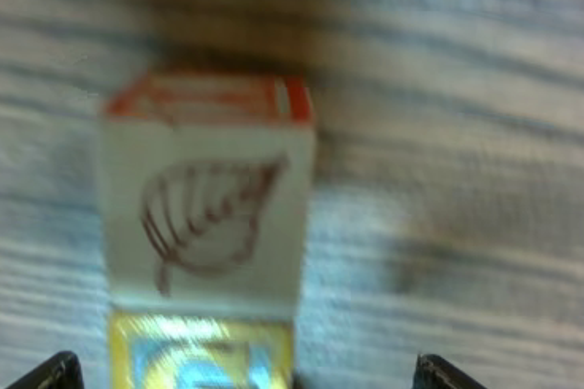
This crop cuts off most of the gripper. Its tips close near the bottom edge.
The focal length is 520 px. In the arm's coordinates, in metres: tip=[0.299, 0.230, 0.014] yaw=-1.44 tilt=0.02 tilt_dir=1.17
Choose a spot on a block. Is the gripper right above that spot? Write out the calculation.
Block: pixel (202, 367)
Going straight down, the gripper lands at: (243, 382)
Gap right in the picture ≈ -0.006 m
Gap up in the picture ≈ 0.012 m
Picture right, in the arm's axes = (cos(yaw), sin(yaw)) = (cos(-1.44), sin(-1.44)) = (0.130, -0.991)
Picture up, in the arm's axes = (-sin(yaw), cos(yaw)) = (0.991, 0.130)
Move = gap right * picture right + gap up * picture up = -0.006 * (0.130, -0.991) + 0.012 * (0.991, 0.130) = (0.011, 0.008) m
Goal = tip + move = (0.299, 0.230) + (0.011, 0.008) = (0.310, 0.238) m
Distance to move = sqrt(0.011^2 + 0.008^2) = 0.014 m
Lined up (within 0.02 m)? 0.014 < 0.02, so yes
